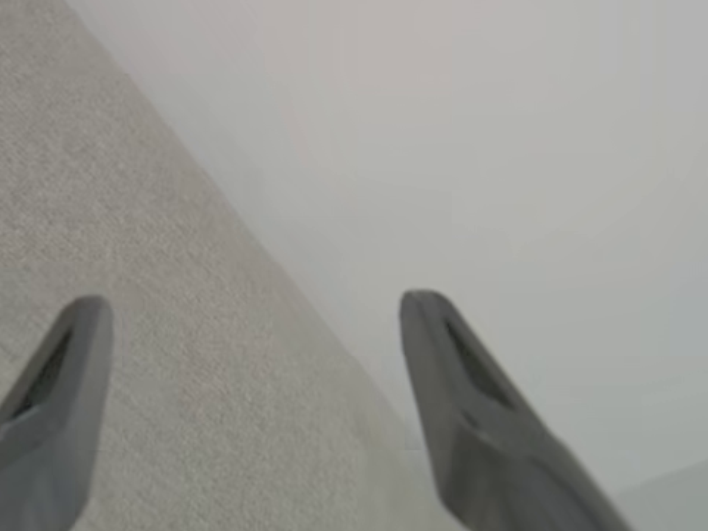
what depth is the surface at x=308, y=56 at It's 57.1 centimeters away.
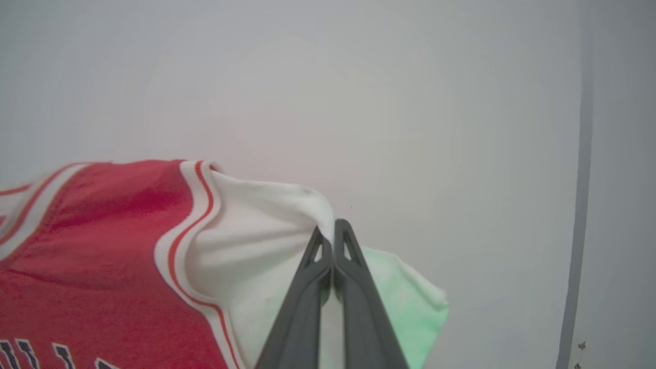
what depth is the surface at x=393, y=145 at It's 29.3 centimeters away.
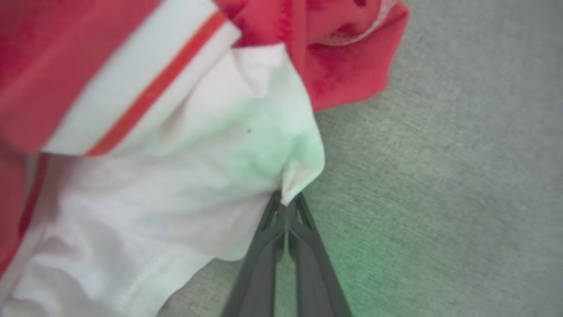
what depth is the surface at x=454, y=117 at It's 12.9 centimeters away.
